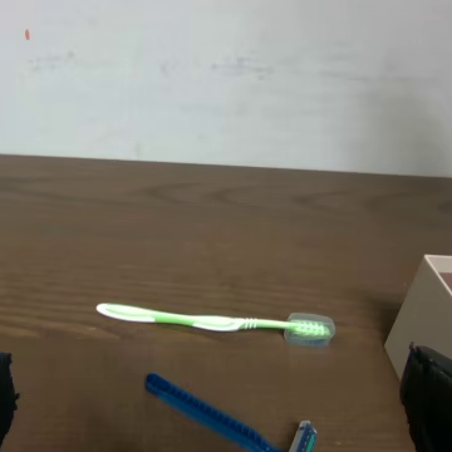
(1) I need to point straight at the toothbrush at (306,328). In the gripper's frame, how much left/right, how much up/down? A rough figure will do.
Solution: 3 in to the right / 5 in down
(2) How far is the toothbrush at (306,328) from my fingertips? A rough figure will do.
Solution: 9 in
